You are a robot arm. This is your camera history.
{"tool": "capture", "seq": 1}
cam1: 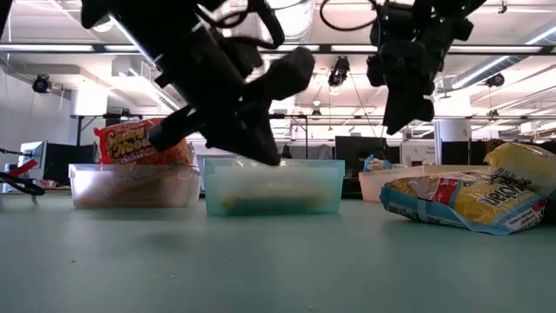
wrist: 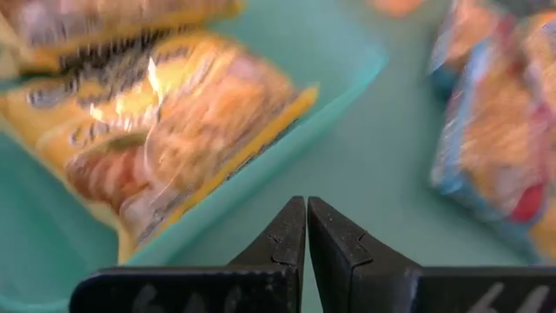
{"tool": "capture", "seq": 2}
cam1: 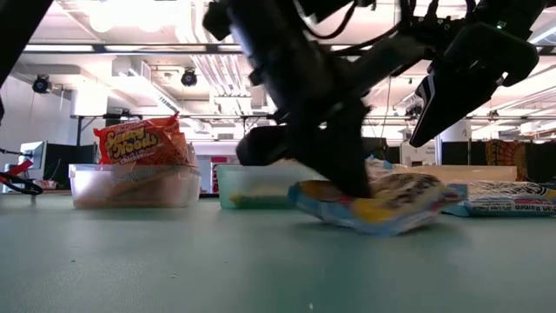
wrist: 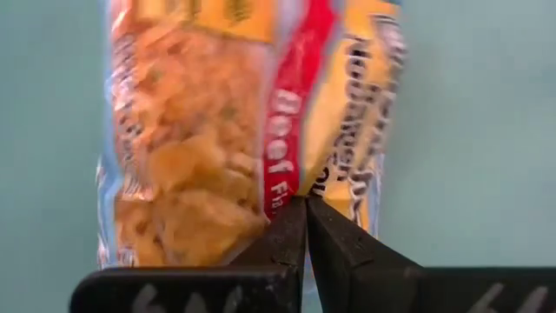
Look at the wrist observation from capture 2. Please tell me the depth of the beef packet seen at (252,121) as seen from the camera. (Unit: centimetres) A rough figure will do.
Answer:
9
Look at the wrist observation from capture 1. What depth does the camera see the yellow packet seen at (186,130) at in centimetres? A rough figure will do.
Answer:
14
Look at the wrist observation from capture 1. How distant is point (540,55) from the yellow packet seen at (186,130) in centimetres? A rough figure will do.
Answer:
27
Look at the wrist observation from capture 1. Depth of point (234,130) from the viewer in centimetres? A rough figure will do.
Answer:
15
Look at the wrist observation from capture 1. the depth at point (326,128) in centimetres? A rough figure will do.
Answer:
21
